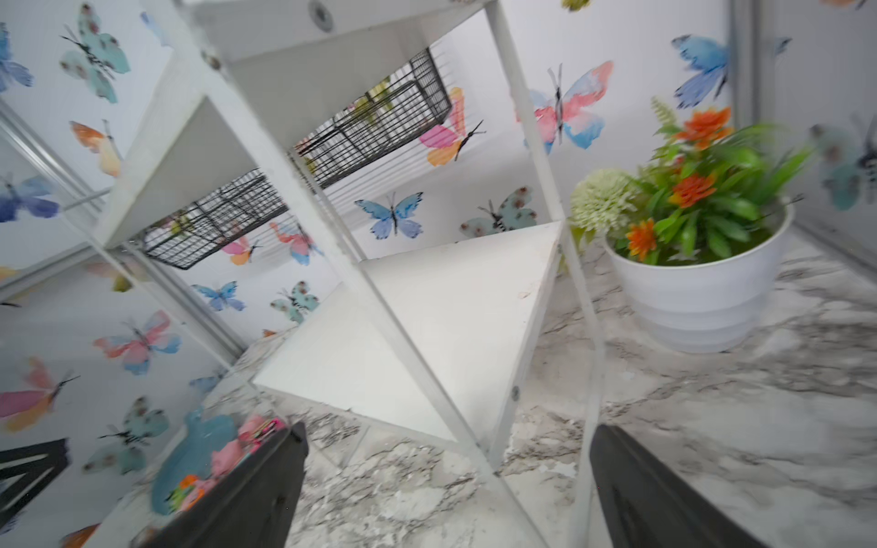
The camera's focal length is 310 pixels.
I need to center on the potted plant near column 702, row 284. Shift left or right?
right

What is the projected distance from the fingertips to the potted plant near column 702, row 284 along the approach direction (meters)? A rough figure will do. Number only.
0.14

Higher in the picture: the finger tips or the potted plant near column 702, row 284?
the potted plant near column 702, row 284

